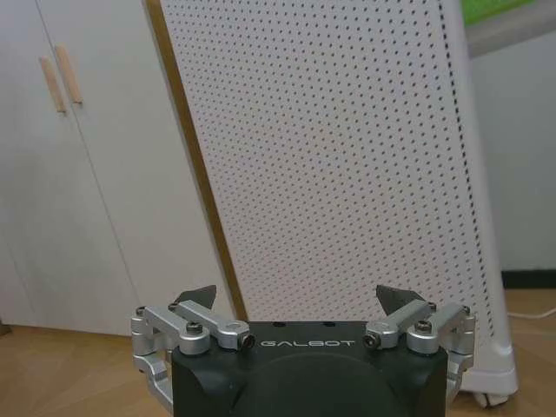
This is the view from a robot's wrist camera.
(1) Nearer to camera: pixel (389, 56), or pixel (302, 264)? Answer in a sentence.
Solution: Pixel (389, 56) is closer.
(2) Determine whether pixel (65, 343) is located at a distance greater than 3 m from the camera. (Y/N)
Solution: N
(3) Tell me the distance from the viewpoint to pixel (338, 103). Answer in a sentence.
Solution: Pixel (338, 103) sits about 0.580 m away.
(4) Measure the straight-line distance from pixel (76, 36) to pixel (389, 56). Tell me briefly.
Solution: approx 0.750 m
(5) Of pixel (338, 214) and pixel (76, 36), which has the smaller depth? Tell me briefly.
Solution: Pixel (338, 214).
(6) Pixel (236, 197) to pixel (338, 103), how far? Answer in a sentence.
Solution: It comes to 0.290 m.
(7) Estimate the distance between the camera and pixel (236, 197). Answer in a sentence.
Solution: The camera is 0.737 m from pixel (236, 197).
